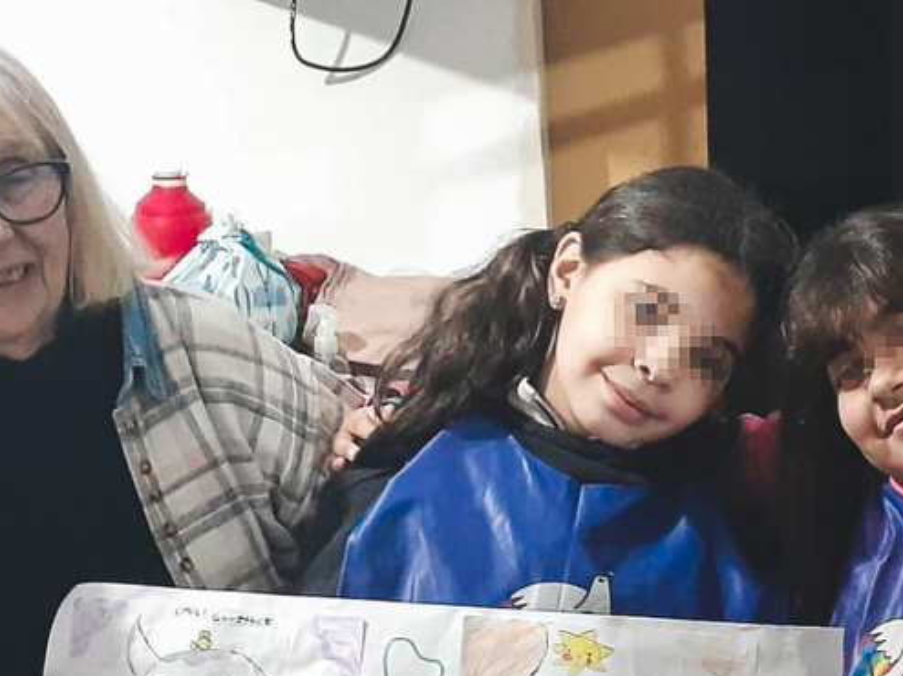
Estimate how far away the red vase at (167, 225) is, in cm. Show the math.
Edges: (211, 216), (151, 276)
Actual span ≈ 11.6 cm
Span in pixels = √((211 − 151)² + (276 − 216)²) = 85 px
Focal length ≈ 1570 px
Distance = focal length × actual span ÷ span in pixels = 1570 × 11.6 ÷ 85 = 214.3 cm
